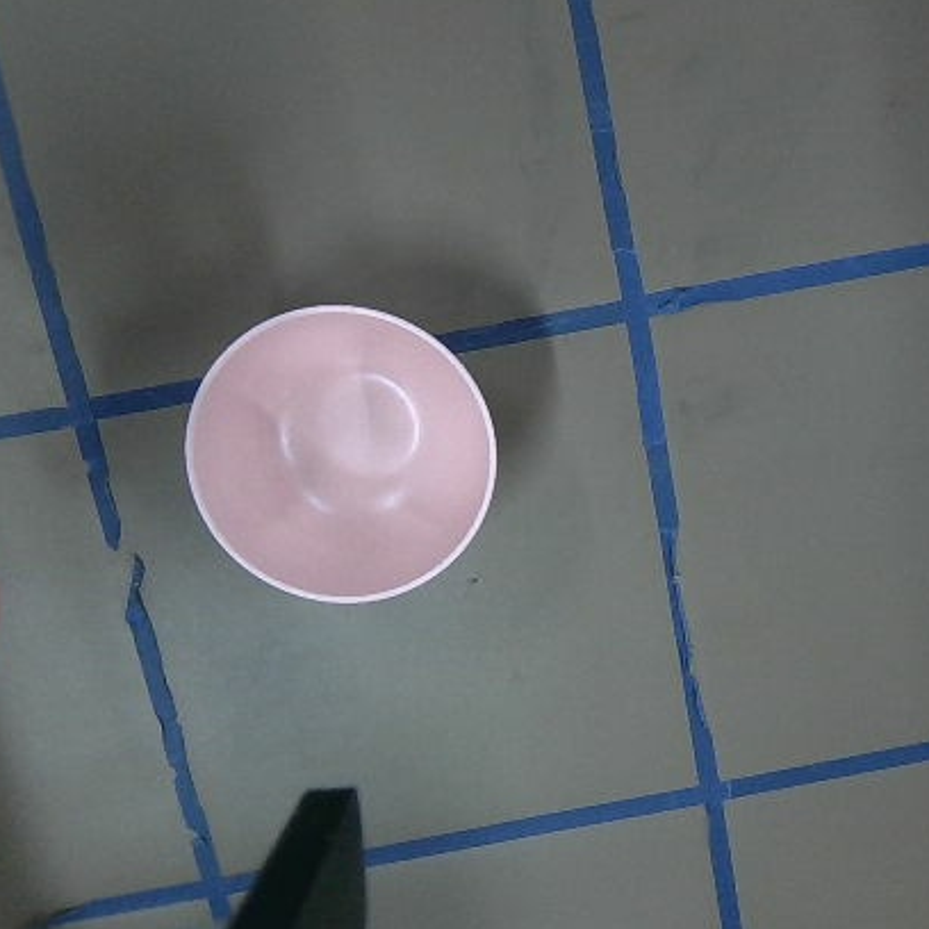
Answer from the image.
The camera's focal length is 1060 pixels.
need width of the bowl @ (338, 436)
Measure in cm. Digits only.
11.9
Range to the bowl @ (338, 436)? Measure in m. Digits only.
0.461
